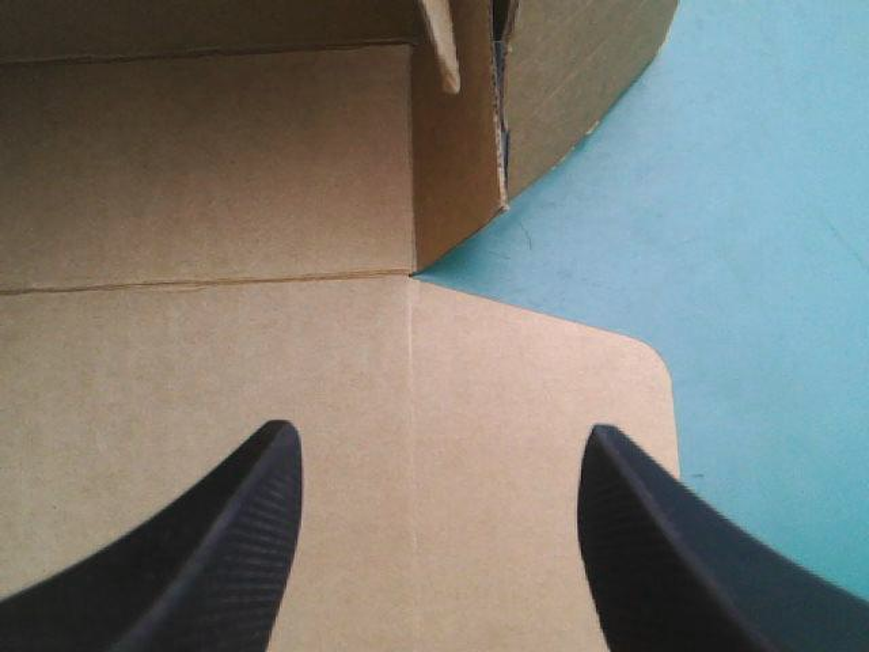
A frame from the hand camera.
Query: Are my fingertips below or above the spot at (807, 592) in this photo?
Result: Above.
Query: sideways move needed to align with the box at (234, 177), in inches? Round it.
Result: Left: 3 inches.
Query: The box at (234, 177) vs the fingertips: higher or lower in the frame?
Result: Higher.
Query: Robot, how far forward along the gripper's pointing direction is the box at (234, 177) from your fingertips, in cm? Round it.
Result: 17 centimeters.
